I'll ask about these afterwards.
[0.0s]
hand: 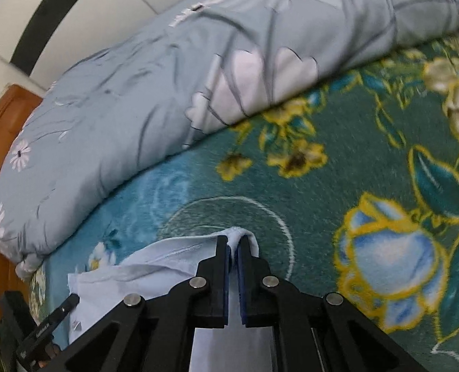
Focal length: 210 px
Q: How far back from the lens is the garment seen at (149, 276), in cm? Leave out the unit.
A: 16.0
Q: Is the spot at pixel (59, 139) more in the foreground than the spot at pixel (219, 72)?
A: No.
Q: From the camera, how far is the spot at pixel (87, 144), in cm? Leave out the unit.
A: 31.2
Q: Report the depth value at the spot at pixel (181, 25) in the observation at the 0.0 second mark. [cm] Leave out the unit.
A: 36.6
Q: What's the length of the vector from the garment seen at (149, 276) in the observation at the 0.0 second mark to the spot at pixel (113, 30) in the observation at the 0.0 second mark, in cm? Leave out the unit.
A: 154.1
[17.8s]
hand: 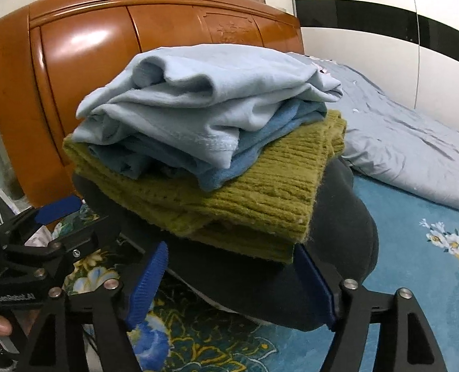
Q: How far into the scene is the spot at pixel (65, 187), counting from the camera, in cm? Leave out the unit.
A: 41.1
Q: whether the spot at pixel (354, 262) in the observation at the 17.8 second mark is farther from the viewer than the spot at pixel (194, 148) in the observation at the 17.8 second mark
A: Yes.
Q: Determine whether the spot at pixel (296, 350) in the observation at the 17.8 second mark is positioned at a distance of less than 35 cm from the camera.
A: Yes.
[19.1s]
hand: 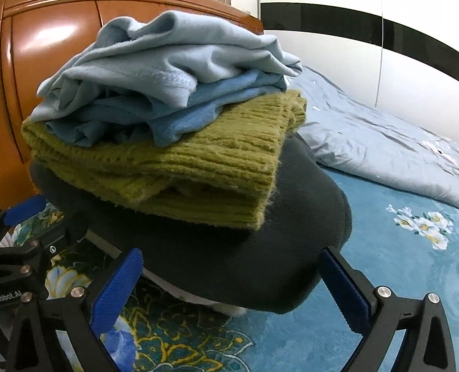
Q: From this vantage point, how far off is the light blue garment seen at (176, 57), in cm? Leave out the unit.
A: 6.6
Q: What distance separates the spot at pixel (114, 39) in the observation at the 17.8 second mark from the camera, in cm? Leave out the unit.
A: 37.0
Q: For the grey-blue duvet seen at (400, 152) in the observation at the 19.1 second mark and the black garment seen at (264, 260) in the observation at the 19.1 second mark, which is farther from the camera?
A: grey-blue duvet
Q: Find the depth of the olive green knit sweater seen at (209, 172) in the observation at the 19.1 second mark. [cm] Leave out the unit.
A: 9.6
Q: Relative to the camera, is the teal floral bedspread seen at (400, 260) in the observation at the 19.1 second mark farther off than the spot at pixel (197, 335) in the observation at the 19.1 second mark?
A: Yes.
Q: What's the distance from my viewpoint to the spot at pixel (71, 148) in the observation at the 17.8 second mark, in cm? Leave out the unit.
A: 17.4
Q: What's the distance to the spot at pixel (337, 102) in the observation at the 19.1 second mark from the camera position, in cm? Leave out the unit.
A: 100.9
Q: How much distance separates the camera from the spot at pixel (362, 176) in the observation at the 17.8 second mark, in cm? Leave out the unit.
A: 46.0
